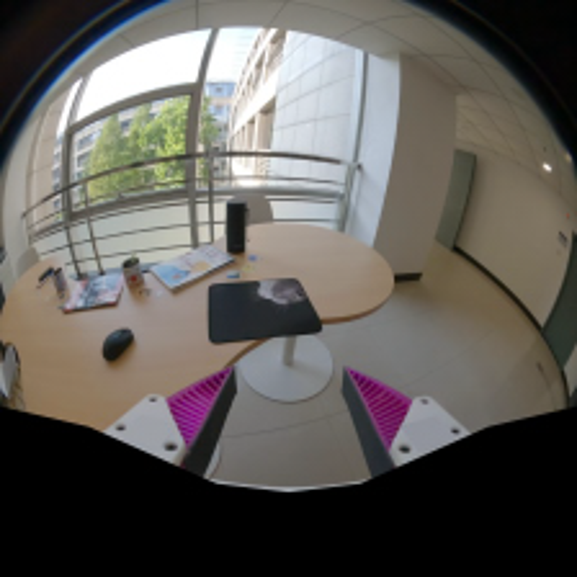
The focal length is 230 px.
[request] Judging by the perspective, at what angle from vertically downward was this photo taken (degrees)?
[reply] 55°
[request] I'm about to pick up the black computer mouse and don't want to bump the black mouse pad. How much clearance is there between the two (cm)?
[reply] 21.1 centimeters
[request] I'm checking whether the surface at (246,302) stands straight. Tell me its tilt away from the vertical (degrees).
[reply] 89°
